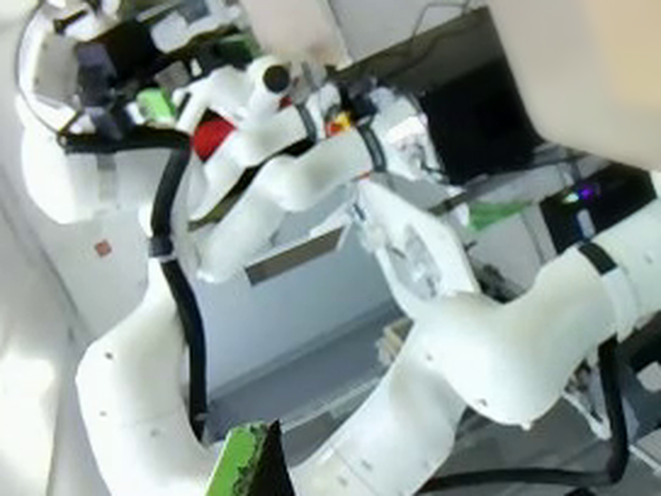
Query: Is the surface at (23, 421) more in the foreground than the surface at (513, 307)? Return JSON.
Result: {"estimate": false}
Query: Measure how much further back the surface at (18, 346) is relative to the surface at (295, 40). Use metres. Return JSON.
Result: {"estimate_m": 2.30}
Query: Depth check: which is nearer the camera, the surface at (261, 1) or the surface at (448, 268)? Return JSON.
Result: {"estimate": "surface at (448, 268)"}
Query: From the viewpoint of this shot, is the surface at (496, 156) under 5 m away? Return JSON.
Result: {"estimate": true}
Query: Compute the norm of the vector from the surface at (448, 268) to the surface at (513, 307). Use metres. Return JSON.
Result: {"estimate_m": 1.16}
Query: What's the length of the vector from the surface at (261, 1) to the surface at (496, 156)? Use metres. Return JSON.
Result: {"estimate_m": 0.83}
